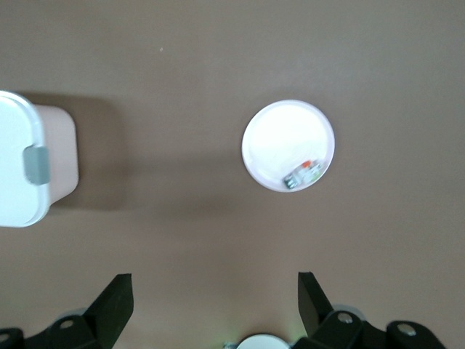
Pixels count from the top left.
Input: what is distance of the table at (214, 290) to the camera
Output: Approximately 67.5 cm
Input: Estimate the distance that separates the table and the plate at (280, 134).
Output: Approximately 40.0 cm
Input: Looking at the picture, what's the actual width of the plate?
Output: Approximately 18.8 cm
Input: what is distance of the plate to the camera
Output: Approximately 57.7 cm
